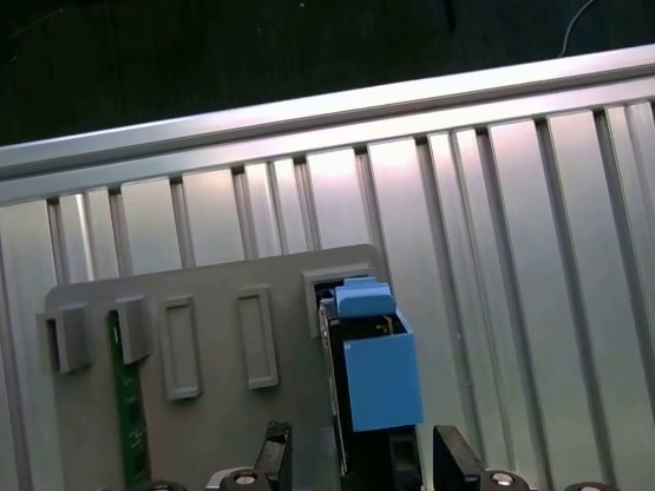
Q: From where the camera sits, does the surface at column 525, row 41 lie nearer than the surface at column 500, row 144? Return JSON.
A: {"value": false}
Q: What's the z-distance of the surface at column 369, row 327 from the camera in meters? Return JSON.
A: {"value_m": 0.138}
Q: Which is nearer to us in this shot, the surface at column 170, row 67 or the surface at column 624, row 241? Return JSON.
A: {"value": "surface at column 624, row 241"}
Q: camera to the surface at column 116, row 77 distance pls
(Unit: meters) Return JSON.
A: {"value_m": 1.121}
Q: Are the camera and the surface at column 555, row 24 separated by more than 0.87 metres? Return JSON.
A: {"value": true}
